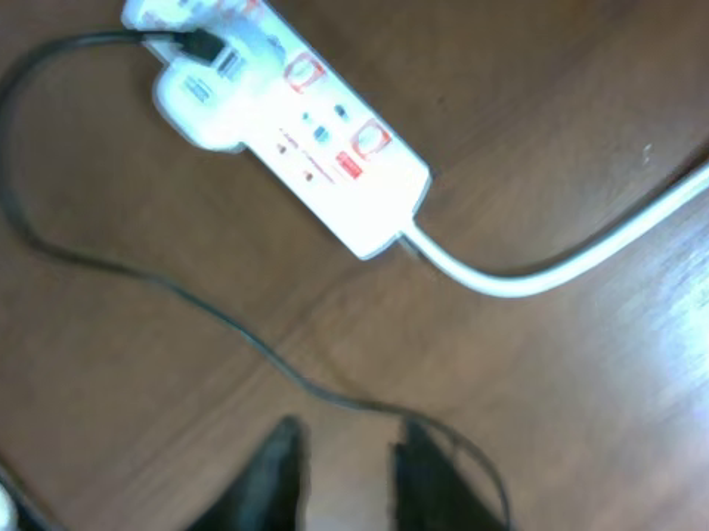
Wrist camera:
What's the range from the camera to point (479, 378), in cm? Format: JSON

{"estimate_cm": 31.7}

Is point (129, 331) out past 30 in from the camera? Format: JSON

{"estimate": false}

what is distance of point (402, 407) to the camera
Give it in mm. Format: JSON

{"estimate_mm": 327}

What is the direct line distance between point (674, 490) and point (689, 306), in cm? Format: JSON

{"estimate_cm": 12.3}

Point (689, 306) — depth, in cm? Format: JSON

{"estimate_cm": 29.5}

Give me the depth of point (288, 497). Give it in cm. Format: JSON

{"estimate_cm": 7.6}

